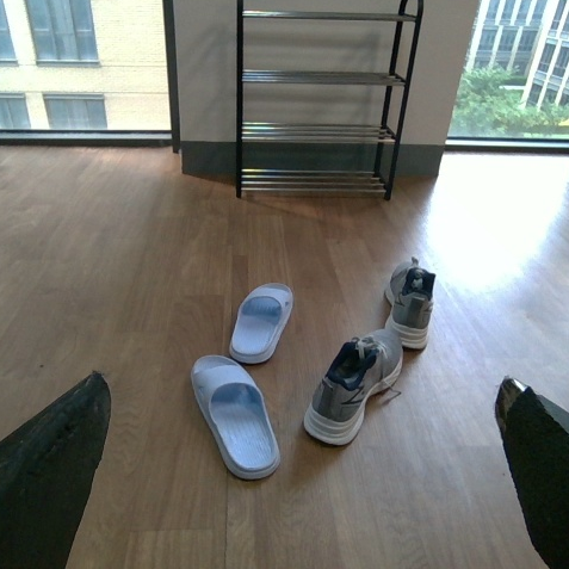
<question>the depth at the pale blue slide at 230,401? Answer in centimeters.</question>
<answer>73.6 centimeters</answer>
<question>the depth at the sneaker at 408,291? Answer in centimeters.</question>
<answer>87.1 centimeters</answer>
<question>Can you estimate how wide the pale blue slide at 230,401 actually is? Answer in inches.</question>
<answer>3.6 inches</answer>
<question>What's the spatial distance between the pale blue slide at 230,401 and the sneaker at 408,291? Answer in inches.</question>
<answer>15.1 inches</answer>
